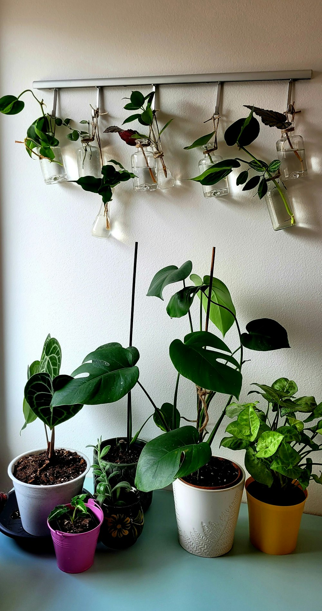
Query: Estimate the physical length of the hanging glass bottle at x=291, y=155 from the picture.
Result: 9.6 cm.
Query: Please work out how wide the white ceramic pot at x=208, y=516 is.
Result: 11.0 cm.
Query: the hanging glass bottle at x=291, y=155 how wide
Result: 5.2 cm.
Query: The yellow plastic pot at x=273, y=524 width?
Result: 13.2 cm.
